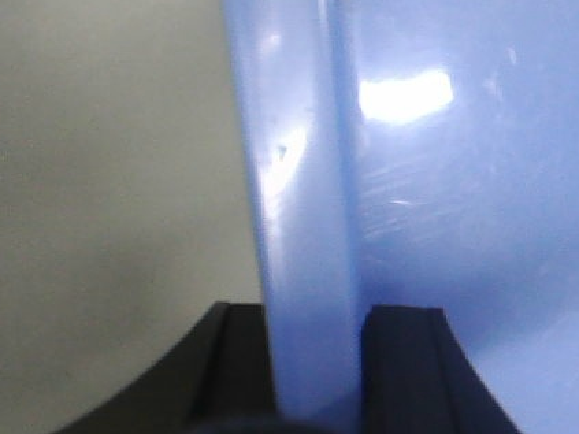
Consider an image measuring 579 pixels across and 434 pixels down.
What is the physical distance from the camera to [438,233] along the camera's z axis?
0.130m

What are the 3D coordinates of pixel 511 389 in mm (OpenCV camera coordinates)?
(46, 36, 140)

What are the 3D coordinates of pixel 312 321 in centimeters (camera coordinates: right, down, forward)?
(0.3, 1.4, 9.2)

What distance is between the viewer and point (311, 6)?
8.8 cm

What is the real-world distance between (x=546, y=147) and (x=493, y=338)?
4.0cm

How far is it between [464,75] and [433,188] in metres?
0.022

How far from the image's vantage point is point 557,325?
137 millimetres

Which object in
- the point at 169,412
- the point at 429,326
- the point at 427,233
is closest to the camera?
the point at 169,412

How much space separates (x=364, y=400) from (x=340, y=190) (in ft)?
0.096

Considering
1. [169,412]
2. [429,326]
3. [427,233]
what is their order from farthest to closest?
[427,233] → [429,326] → [169,412]

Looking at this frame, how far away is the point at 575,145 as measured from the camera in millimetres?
128

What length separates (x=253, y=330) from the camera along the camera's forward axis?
4.06 inches

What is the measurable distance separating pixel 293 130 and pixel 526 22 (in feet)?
0.189

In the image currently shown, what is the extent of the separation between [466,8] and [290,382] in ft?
0.240

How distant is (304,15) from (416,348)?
0.159 ft

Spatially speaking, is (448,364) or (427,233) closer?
(448,364)

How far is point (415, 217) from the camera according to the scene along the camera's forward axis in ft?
0.425

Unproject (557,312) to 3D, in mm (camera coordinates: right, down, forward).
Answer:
(54, 19, 136)

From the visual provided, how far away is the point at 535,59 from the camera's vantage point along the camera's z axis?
0.123m

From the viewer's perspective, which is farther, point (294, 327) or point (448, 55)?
point (448, 55)

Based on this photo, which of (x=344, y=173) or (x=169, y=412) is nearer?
(x=169, y=412)

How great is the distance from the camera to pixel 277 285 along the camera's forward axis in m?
0.092

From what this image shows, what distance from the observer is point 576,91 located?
0.412ft
